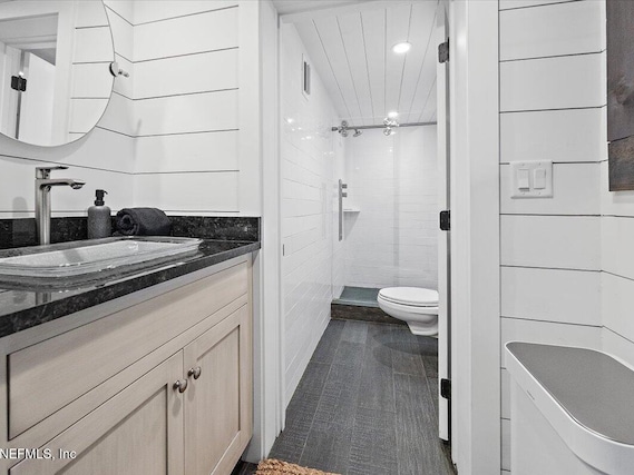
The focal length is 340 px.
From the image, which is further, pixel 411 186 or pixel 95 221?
pixel 411 186

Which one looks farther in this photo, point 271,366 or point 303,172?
point 303,172

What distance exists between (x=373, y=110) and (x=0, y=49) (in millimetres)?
3132

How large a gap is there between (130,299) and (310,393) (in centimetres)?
158

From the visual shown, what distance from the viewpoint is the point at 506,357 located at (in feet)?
3.38

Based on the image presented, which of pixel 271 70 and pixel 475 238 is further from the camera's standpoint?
pixel 271 70

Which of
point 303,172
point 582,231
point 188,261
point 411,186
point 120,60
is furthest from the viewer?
point 411,186

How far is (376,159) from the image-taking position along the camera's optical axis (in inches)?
159

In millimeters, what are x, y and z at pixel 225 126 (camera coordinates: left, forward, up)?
(392, 1448, 477)

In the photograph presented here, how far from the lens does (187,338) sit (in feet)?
3.12

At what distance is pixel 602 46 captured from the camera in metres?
1.06

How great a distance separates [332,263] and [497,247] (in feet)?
8.01

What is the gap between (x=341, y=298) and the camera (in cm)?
366

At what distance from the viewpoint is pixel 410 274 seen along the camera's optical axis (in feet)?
13.1

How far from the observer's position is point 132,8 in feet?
5.02

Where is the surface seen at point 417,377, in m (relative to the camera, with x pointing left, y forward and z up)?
(-0.66, 2.25, -0.92)

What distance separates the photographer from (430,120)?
3808mm

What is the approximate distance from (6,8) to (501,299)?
183 centimetres

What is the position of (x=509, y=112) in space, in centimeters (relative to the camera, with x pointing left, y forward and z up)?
(-63, 113, 41)

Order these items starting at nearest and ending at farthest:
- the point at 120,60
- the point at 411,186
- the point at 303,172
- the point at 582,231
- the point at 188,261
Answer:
the point at 188,261 < the point at 582,231 < the point at 120,60 < the point at 303,172 < the point at 411,186

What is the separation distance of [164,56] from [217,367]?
53.5 inches

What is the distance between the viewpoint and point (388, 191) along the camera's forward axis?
4.02 metres

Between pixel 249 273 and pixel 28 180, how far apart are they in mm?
805
